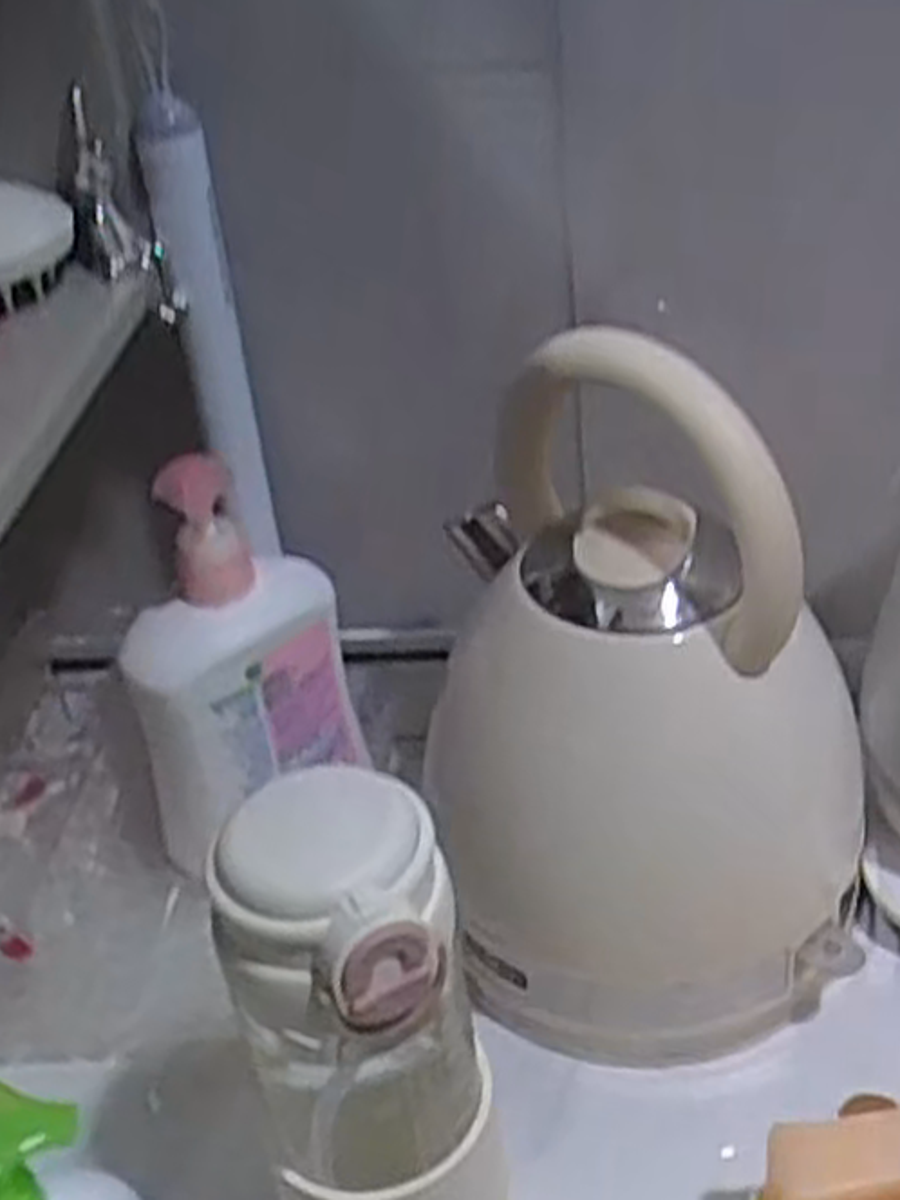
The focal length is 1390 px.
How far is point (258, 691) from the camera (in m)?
0.571
